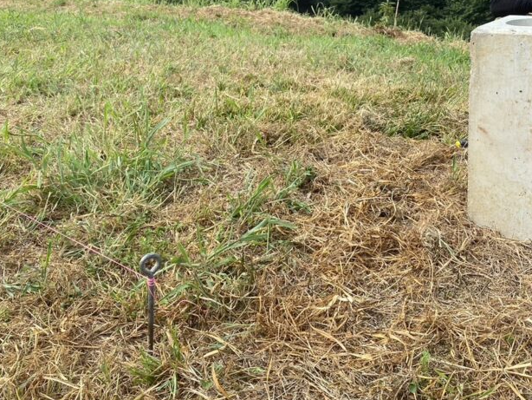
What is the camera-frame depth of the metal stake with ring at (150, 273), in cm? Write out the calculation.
Edge pixels: (159, 253), (148, 353)
True size parallel to the image plane ≈ 26.9 cm
Apparent size = √((159 − 148)² + (353 − 253)²) = 101 px
Focal length ≈ 640 px
Depth = focal length × true size ÷ apparent size = 640 × 26.9 ÷ 101 = 170.5 cm
